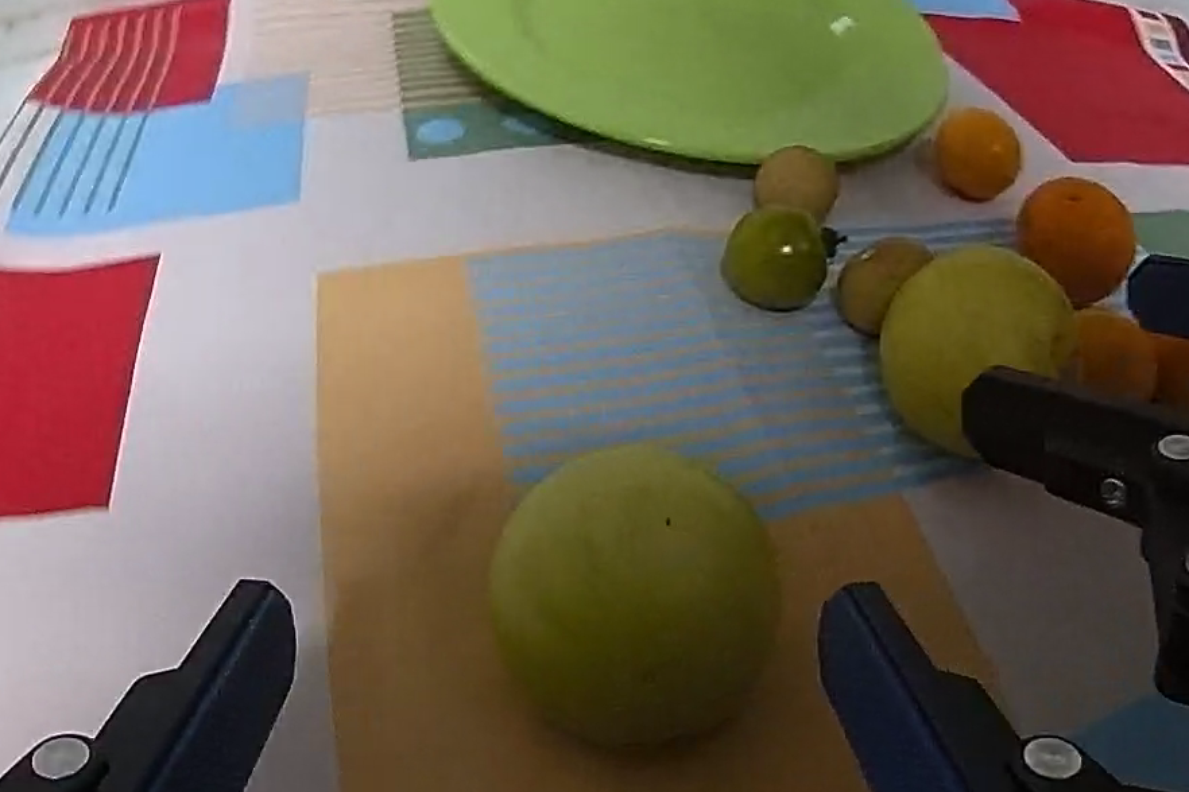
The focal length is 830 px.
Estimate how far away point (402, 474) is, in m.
0.178
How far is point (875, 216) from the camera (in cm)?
26.1
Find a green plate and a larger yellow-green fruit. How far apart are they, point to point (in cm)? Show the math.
Green plate: pixel (661, 27), depth: about 33.7 cm
Larger yellow-green fruit: pixel (631, 567), depth: about 11.6 cm
Difference across the image: about 18.2 cm
Depth difference = 33.7 - 11.6 = 22.1 cm
Total distance = sqrt(difference across the image^2 + depth difference^2) = sqrt(18.2^2 + 22.1^2) = 28.6 cm
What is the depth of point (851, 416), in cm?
19.6
